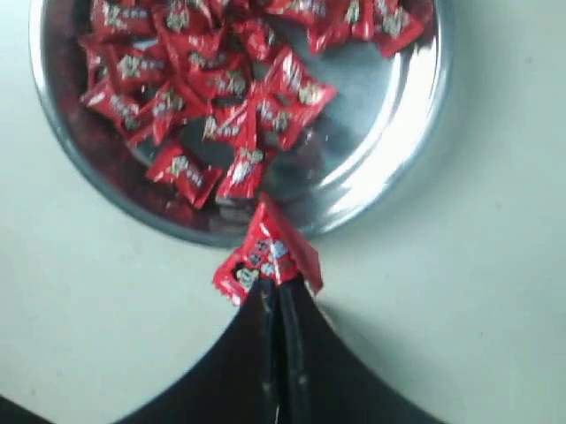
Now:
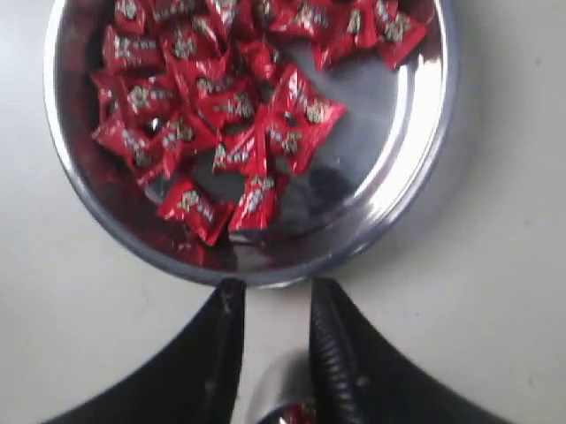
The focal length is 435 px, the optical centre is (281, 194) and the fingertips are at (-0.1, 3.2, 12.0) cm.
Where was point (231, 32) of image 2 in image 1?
[226, 10]
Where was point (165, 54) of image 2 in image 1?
[157, 25]
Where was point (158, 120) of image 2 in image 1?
[148, 88]
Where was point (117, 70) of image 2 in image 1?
[106, 37]
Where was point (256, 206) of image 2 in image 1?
[244, 176]
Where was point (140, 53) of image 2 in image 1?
[130, 22]
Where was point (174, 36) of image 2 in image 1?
[166, 8]
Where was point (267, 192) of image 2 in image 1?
[256, 164]
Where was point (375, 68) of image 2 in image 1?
[370, 56]
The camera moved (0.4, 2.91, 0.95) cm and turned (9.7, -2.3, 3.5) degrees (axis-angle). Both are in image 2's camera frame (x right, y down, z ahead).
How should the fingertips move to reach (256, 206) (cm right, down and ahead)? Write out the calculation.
Same point in image 1: (244, 176)
Lens distortion: small
With the camera's turn undone = (244, 176) rotated by (-9.7, 2.3, -3.5) degrees = (263, 252)
Disparity in y = 252 − 206 = 46 px
Pixels from centre = 252 − 194 = 58 px
Depth = (focal length × move down − pixels from centre × move ahead) ÷ disparity = (435 × 2.91 − 58 × 0.95) ÷ 46 = (1265.85 − 55.1) ÷ 46 = 1210.75 ÷ 46 = 26.3 cm
Right of the camera = (x − centre x) × depth ÷ focal length = (256 − 281) × 26.3 ÷ 435 = -1.5 cm
Down from the camera = (y − centre y) × depth ÷ focal length = (206 − 194) × 26.3 ÷ 435 = 0.7 cm
Offset = (right, down, depth) − fingertips = (-1.5, 0.7, 26.3) − (-0.1, 3.2, 12.0) = (-1.4, -2.5, 14.3) cm
Between the fingers? no
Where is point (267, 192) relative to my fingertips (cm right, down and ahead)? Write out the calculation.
Same point in image 1: (256, 164)
Lens distortion: small
With the camera's turn undone = (256, 164) rotated by (-9.7, 2.3, -3.5) degrees = (274, 239)
Disparity in y = 239 − 192 = 47 px
Pixels from centre = 239 − 194 = 45 px
Depth = (focal length × move down − pixels from centre × move ahead) ÷ disparity = (435 × 2.91 − 45 × 0.95) ÷ 47 = (1265.85 − 42.75) ÷ 47 = 1223.1 ÷ 47 = 26.0 cm
Right of the camera = (x − centre x) × depth ÷ focal length = (267 − 281) × 26.0 ÷ 435 = -0.8 cm
Down from the camera = (y − centre y) × depth ÷ focal length = (192 − 194) × 26.0 ÷ 435 = -0.1 cm
Offset = (right, down, depth) − fingertips = (-0.8, -0.1, 26.0) − (-0.1, 3.2, 12.0) = (-0.7, -3.3, 14.0) cm
Between the fingers? no
